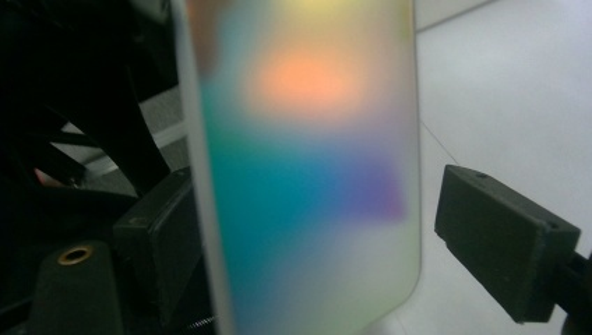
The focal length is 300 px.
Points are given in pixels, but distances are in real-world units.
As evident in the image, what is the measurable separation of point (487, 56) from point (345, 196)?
0.280 m

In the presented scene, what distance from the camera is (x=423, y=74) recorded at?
0.951 feet

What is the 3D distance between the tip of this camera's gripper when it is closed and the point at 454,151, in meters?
0.170

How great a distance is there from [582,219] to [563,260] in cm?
17.2

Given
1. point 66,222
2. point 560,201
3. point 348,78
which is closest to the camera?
point 348,78

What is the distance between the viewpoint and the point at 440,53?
0.299 meters

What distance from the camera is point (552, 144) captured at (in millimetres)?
218

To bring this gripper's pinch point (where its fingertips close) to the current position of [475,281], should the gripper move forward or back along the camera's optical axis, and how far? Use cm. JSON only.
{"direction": "forward", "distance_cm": 7.0}

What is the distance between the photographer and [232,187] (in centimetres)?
8.1

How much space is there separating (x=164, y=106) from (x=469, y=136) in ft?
6.339

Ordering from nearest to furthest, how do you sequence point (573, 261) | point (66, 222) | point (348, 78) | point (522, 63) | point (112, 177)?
point (573, 261), point (348, 78), point (522, 63), point (66, 222), point (112, 177)

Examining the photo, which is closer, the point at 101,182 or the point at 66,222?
the point at 66,222

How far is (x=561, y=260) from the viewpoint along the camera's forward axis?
6.4 cm

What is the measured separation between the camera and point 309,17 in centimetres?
8.6

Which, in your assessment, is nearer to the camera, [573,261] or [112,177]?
[573,261]

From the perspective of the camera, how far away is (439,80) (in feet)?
0.922

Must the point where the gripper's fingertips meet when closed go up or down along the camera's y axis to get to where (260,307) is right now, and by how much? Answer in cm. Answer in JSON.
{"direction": "down", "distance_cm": 2.9}

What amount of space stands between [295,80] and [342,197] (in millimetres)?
36

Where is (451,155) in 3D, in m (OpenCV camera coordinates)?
(0.122, -0.010, 0.234)

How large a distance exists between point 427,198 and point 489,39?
0.619ft

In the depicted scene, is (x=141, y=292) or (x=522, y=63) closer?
(x=141, y=292)

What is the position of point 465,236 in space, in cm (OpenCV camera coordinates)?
(4.6, 1.8, 8.1)

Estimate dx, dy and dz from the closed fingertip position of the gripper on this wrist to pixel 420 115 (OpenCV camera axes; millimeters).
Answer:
(101, -55, 152)

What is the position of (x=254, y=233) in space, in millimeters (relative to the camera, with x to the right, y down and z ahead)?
(-11, 18, 81)

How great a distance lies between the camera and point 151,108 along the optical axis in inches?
75.02

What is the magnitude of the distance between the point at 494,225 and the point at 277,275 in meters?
0.056

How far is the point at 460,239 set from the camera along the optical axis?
0.083 meters
